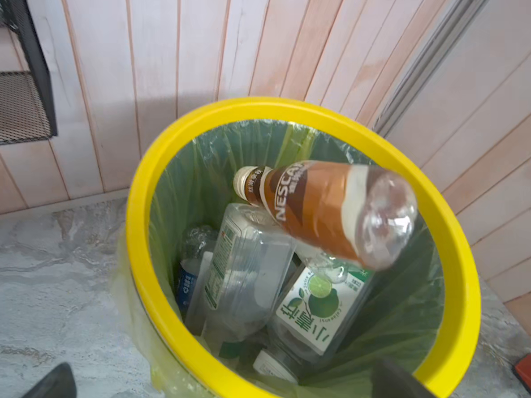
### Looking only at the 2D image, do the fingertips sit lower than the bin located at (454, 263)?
yes

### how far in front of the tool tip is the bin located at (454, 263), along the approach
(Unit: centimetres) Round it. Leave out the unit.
13

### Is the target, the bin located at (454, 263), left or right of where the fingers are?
right

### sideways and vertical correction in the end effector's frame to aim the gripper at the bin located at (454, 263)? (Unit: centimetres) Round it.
19 right, 6 down

